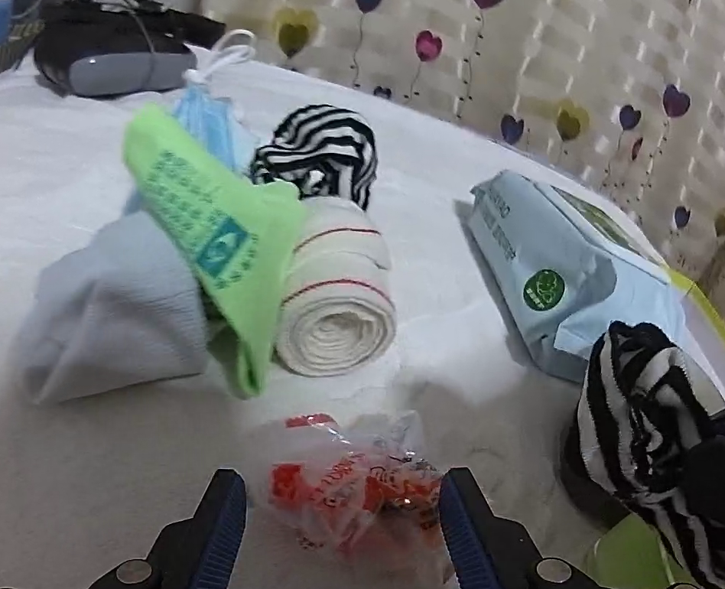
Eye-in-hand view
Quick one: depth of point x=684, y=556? approx. 0.083 m
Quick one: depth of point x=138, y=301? approx. 0.122 m
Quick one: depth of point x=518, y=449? approx. 0.185 m
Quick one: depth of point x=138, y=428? approx. 0.134 m
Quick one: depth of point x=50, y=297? approx. 0.119 m
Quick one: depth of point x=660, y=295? approx. 0.215 m
